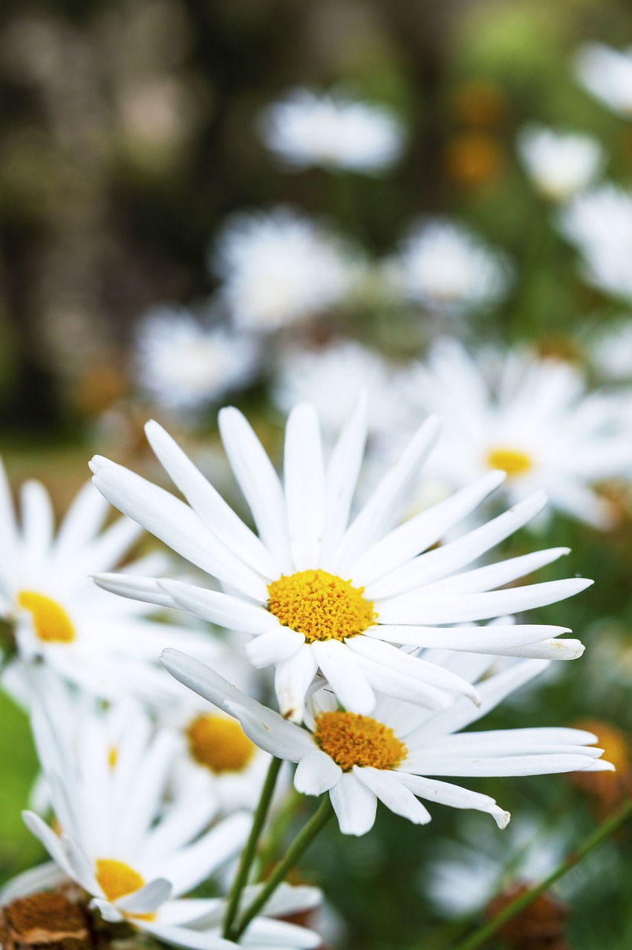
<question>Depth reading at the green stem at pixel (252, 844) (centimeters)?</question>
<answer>18.9 cm</answer>
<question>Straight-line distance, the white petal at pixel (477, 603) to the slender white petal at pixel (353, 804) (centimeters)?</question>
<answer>3.0 cm</answer>
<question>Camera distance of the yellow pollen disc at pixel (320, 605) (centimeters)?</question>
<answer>19.5 cm</answer>
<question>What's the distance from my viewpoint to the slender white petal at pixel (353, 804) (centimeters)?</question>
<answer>17.8 cm</answer>
